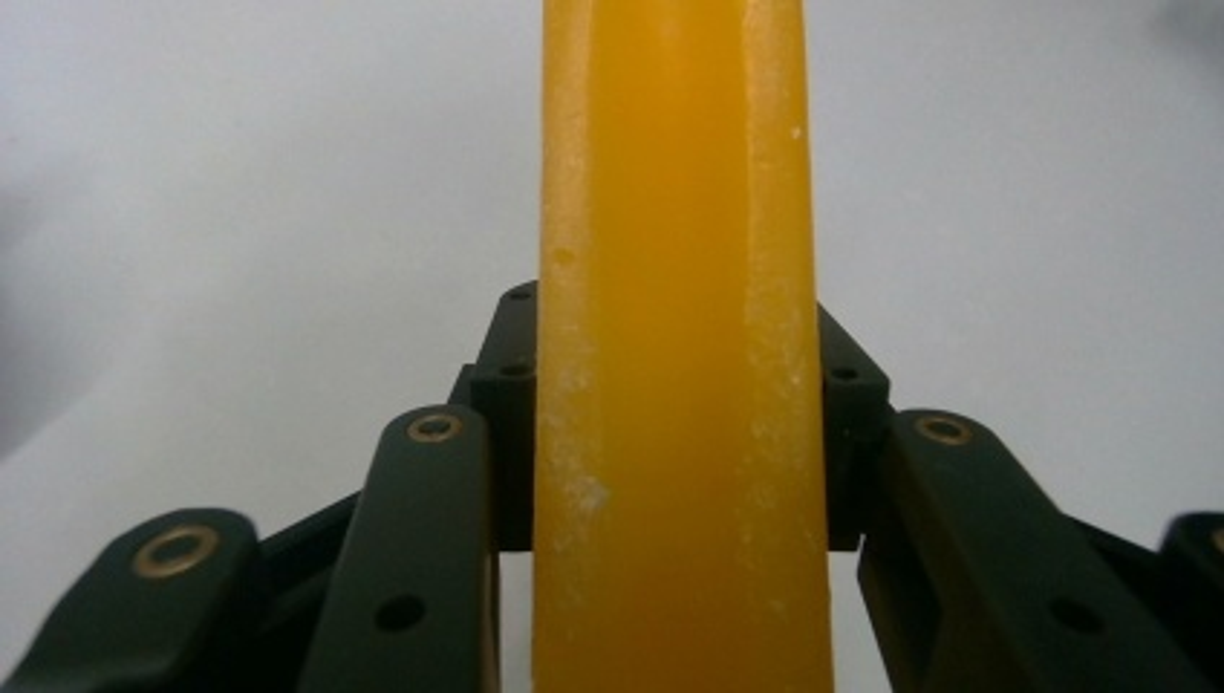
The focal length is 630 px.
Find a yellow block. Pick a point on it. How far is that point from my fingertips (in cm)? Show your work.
Where the fingertips would meet: pixel (639, 319), depth ~ 10.8 cm
Yellow block: pixel (682, 578), depth ~ 6.9 cm
Forward = object depth - fingertip depth = 6.9 - 10.8 = -3.9 cm
Right of the fingertips ~ 0.3 cm
Down from the fingertips ~ 3.0 cm
Total distance = sqrt(forward**2 + right**2 + down**2) = sqrt((-3.9)**2 + 0.3**2 + 3.0**2) = 4.9 cm
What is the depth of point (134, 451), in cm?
17.2
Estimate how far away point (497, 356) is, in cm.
9.0
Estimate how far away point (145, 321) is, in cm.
18.3
